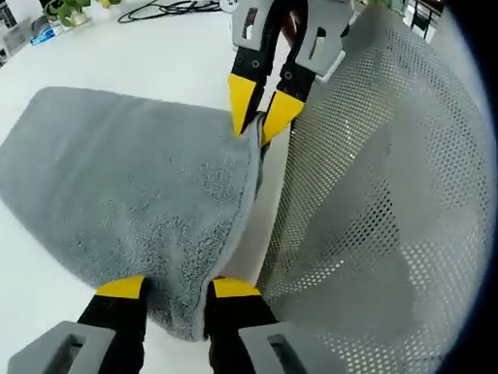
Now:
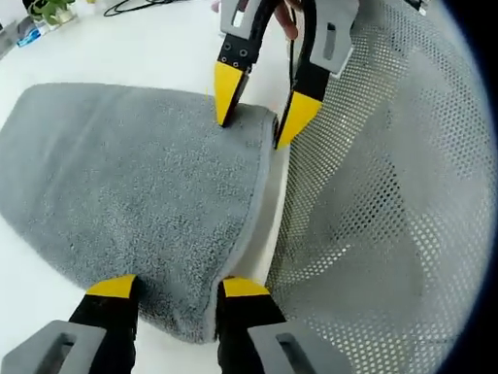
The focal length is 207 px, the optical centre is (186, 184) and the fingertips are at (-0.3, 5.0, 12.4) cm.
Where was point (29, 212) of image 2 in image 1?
[37, 208]
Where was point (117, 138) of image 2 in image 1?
[127, 146]
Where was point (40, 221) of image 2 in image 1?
[48, 218]
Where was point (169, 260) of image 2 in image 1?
[168, 258]
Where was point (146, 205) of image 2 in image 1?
[151, 209]
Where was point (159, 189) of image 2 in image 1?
[164, 196]
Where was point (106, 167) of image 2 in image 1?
[115, 172]
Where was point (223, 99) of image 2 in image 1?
[239, 110]
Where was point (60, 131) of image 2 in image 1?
[72, 135]
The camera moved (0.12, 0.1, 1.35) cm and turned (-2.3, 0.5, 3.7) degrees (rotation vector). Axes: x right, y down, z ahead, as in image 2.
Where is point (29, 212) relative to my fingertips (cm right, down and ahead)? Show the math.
Match in image 1: (37, 208)
Lens distortion: too large to triangulate
Estimated depth ≈ 13.7 cm
Right of the camera ≈ -13.3 cm
Down from the camera ≈ 2.4 cm
Offset = (right, down, depth) - fingertips = (-13.3, 2.4, 13.7) - (-0.3, 5.0, 12.4) = (-13.0, -2.6, 1.3) cm
Would the fingertips close on that exact spot? no
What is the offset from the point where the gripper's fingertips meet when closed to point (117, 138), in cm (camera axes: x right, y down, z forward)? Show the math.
Match in image 1: (127, 146)
Lens distortion: small
Without the rotation = (127, 146) rotated by (2.3, -0.5, -3.7) degrees = (122, 141)
Disparity in x = 122 - 117 = 5 px, too small to triangulate
Estimated depth ≈ 15.6 cm
Right of the camera ≈ -5.4 cm
Down from the camera ≈ -3.7 cm
Offset = (right, down, depth) - fingertips = (-5.4, -3.7, 15.6) - (-0.3, 5.0, 12.4) = (-5.1, -8.7, 3.2) cm
Would the fingertips close on that exact spot? no
